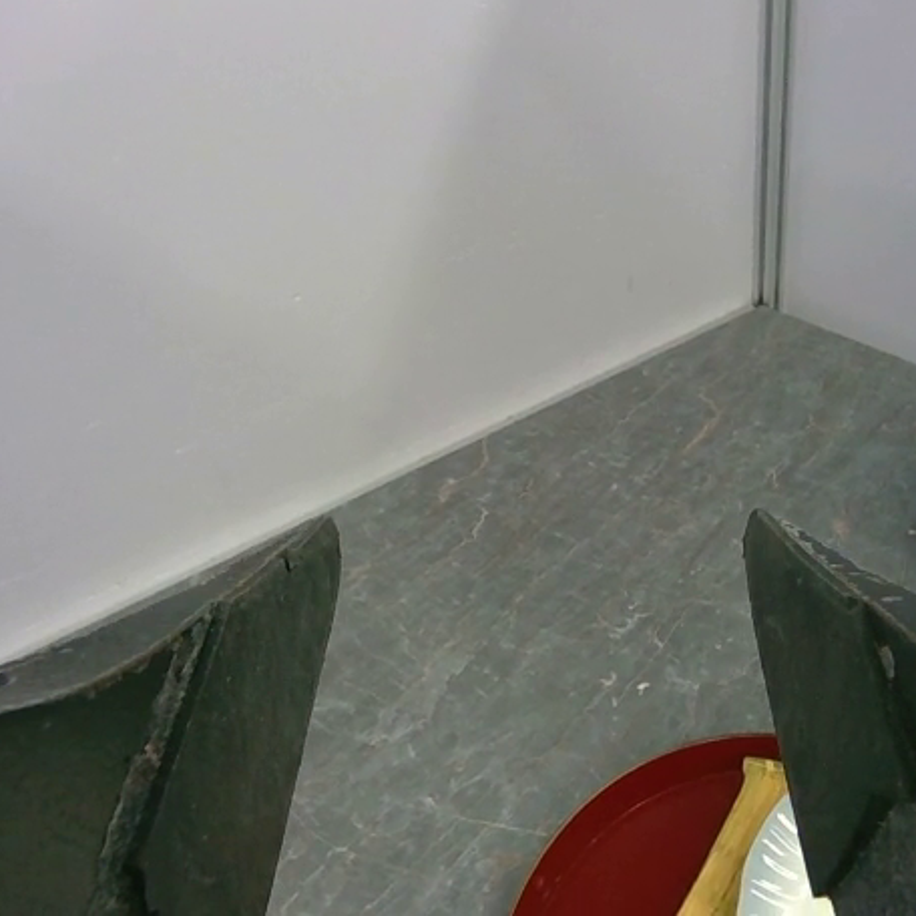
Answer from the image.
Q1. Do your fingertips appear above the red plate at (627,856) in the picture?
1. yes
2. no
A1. 1

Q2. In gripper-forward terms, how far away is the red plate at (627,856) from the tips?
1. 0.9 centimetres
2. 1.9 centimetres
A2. 2

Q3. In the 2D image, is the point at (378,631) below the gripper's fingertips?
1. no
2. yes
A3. 2

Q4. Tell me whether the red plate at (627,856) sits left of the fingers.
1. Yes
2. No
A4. 2

